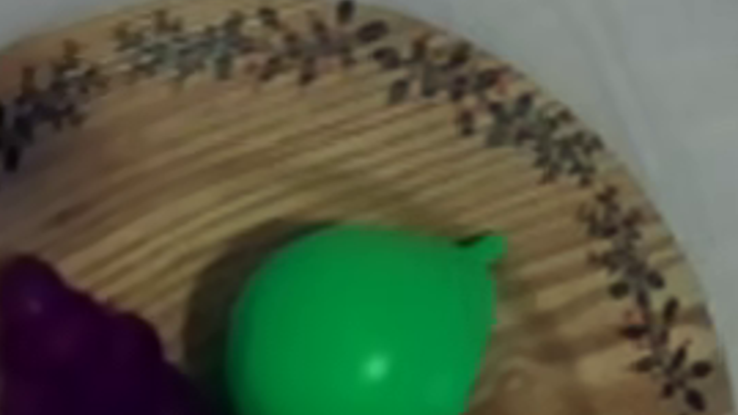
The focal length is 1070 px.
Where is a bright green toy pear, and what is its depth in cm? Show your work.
Location: (358, 350)
Edges: (226, 347), (480, 367)
Span in pixels = √((480 − 226)² + (367 − 347)²) = 255 px
True span ≈ 6.8 cm
Depth = focal length × true span / span in pixels = 1070 × 6.8 / 255 = 28.5 cm
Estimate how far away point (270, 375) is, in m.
0.272
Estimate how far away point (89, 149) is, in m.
0.297
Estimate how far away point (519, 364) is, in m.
0.346
